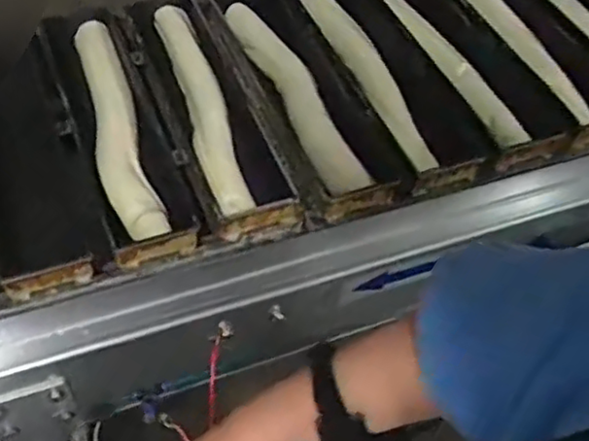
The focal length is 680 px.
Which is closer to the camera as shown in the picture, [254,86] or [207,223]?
[207,223]

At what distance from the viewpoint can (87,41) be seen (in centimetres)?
88.1

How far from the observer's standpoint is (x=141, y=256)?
2.298 ft

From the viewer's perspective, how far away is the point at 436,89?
2.960 ft

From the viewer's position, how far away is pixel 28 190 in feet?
2.368

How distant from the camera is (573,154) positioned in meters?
0.858

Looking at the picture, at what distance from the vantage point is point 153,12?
97.7cm

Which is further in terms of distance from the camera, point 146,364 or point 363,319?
point 146,364

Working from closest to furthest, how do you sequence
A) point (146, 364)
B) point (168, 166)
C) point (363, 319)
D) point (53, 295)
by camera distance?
point (53, 295) → point (168, 166) → point (363, 319) → point (146, 364)

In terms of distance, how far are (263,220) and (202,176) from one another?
0.092 m

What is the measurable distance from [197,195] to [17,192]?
19.6 cm

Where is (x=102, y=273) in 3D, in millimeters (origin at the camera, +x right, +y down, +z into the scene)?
(-197, 55, 687)

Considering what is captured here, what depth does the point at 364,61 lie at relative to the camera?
3.107ft

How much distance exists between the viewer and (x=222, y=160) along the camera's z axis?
77.6 cm

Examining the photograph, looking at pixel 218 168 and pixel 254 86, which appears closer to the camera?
pixel 218 168

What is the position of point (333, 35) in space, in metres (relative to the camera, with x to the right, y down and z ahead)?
(0.055, -0.264, 0.980)

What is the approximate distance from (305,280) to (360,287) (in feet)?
0.268

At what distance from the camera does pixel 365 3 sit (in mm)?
1026

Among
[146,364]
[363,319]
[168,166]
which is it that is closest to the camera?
[168,166]

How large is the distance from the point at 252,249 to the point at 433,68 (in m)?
0.382

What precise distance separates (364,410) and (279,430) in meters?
0.066

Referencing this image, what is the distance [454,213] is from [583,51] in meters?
0.390

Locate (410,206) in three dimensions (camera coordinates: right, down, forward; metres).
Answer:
(0.131, -0.016, 0.786)
